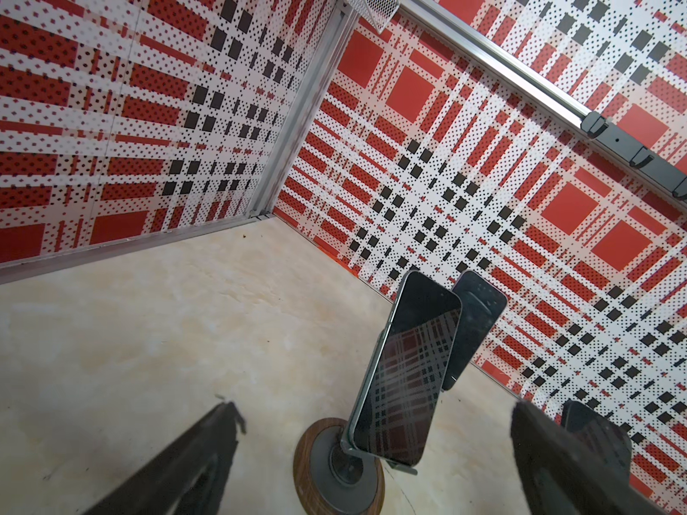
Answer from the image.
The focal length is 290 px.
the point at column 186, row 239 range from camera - 43 centimeters.
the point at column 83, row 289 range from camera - 30 centimeters.
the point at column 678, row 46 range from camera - 39 centimeters.
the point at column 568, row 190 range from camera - 49 centimeters.
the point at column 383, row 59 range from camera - 54 centimeters.
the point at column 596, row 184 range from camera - 47 centimeters.
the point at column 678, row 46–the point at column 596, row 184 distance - 21 centimeters.
